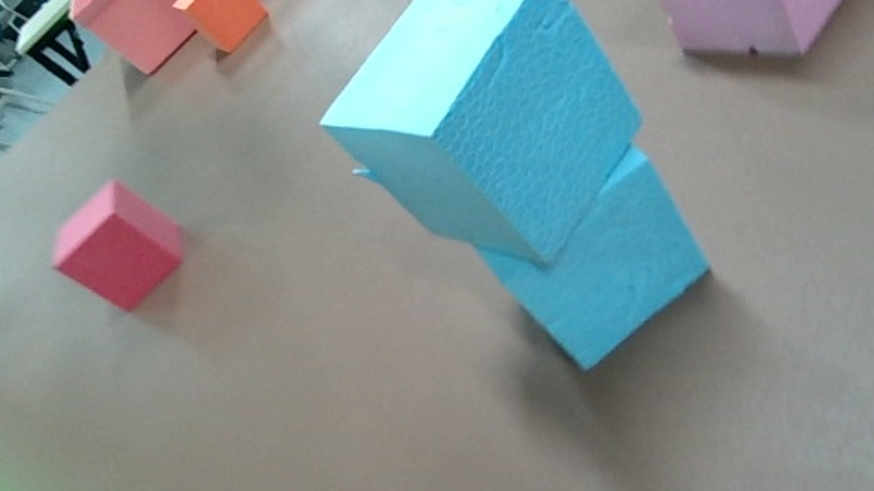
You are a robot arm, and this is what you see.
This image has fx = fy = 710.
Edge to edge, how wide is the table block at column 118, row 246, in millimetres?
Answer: 84
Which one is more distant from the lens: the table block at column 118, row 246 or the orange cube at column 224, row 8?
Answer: orange cube
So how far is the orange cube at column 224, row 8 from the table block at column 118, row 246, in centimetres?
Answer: 36.8
